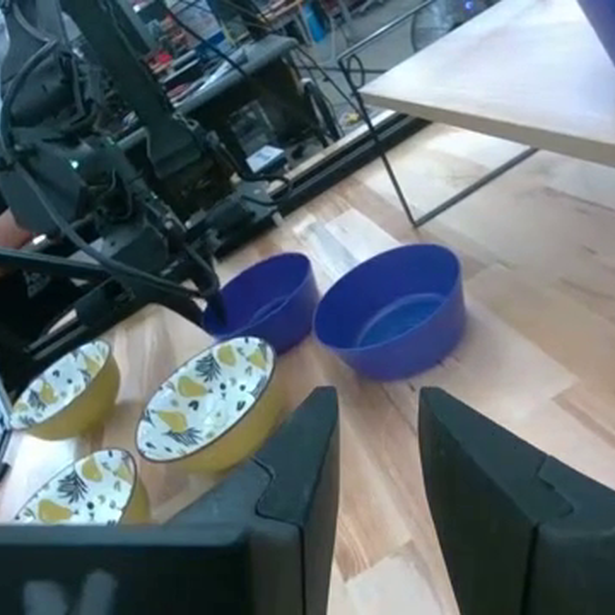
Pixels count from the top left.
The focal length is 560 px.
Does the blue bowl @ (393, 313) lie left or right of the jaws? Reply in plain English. Horizontally, the blue bowl @ (393, 313) is offset from the gripper to the right.
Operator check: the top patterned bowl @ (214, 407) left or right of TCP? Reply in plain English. Relative to the end effector, the top patterned bowl @ (214, 407) falls on the left.
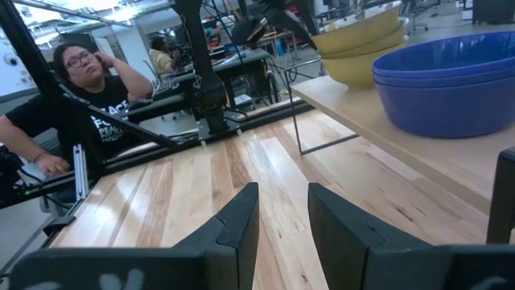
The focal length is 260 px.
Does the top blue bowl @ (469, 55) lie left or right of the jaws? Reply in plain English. Horizontally, the top blue bowl @ (469, 55) is offset from the gripper to the right.
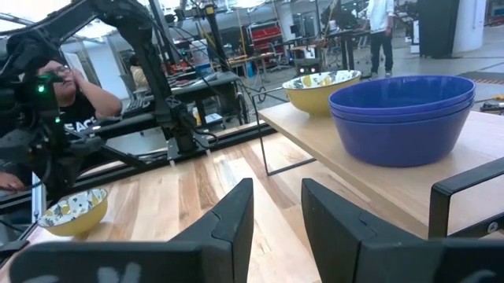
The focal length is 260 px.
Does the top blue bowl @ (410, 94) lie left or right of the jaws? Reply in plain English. Horizontally, the top blue bowl @ (410, 94) is offset from the gripper to the right.
